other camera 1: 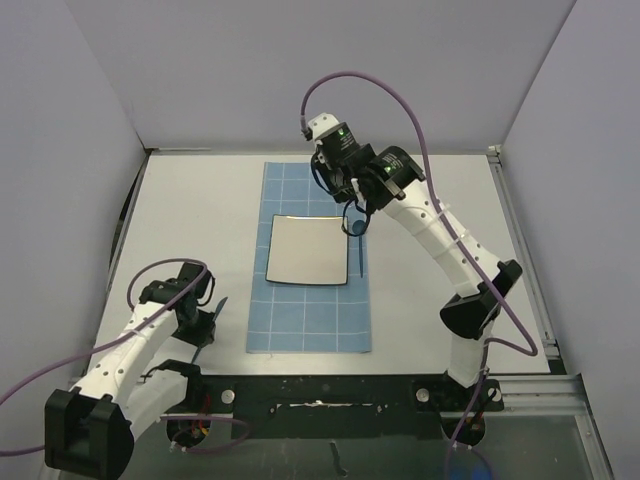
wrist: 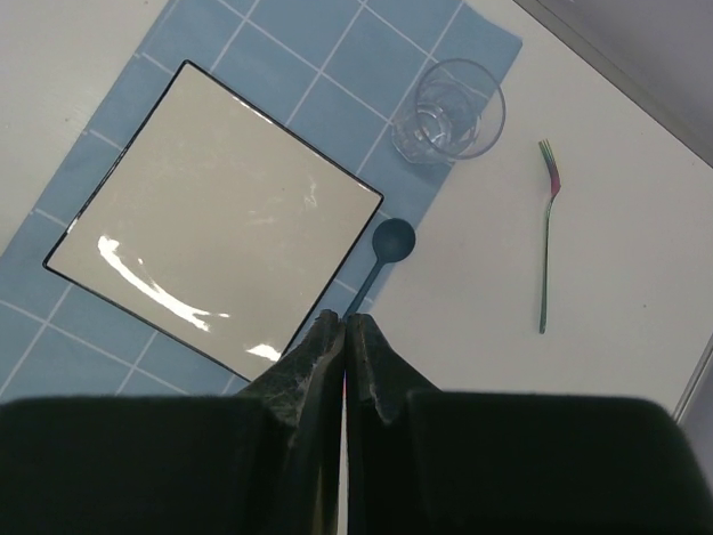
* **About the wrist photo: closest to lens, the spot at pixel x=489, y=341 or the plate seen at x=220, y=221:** the plate seen at x=220, y=221
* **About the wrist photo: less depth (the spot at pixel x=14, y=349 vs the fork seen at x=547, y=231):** the spot at pixel x=14, y=349
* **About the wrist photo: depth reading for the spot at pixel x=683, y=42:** 18.6 inches
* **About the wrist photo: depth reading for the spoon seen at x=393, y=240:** 17.4 inches
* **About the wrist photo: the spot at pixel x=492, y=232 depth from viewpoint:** 19.1 inches
